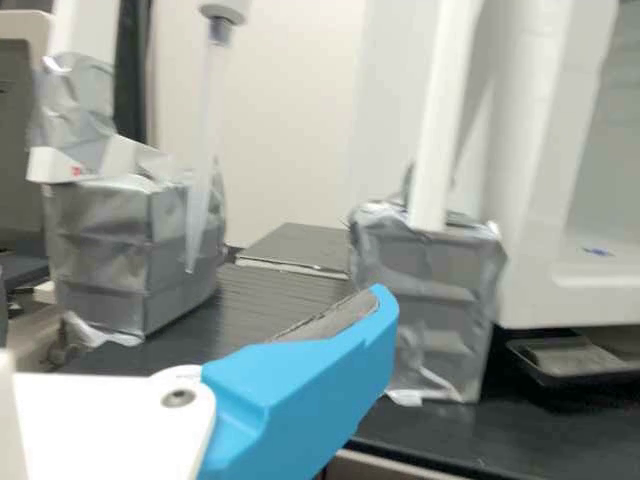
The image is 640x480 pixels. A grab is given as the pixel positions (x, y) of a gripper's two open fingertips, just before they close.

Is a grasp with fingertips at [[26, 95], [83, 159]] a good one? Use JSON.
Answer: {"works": false, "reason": "slips"}

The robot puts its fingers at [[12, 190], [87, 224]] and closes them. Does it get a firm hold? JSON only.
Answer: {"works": false, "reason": "misses"}

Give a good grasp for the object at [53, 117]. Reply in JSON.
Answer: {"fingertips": [[19, 118], [89, 139]]}

